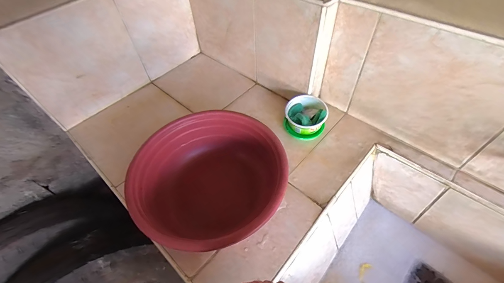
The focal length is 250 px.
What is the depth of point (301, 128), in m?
0.669
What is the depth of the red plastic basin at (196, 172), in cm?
54.3
